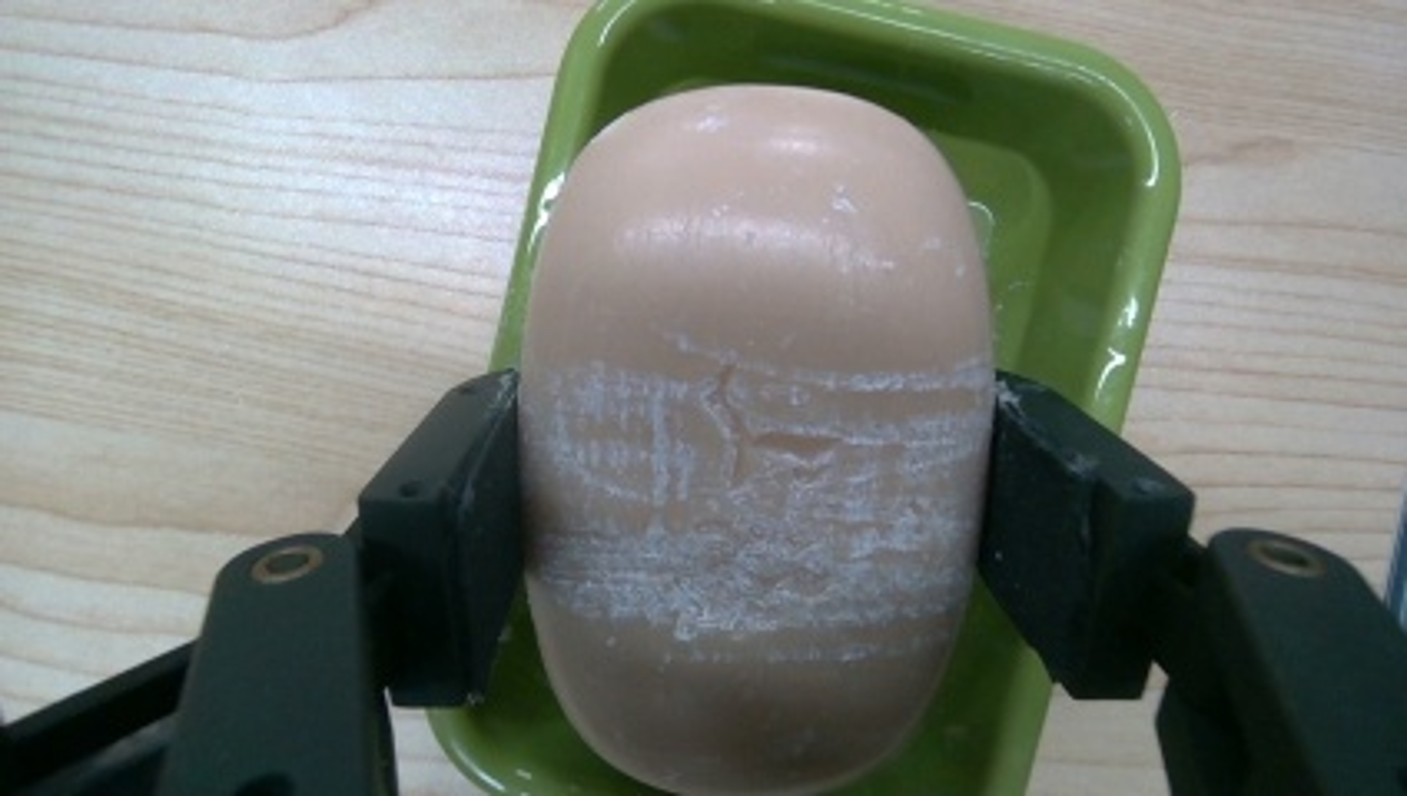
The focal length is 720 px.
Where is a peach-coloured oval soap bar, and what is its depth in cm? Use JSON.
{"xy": [754, 396], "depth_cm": 7.1}
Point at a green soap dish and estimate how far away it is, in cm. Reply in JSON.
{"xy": [1043, 121], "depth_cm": 10.8}
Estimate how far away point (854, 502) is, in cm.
7.5
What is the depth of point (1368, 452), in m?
0.137
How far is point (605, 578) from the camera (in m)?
0.078
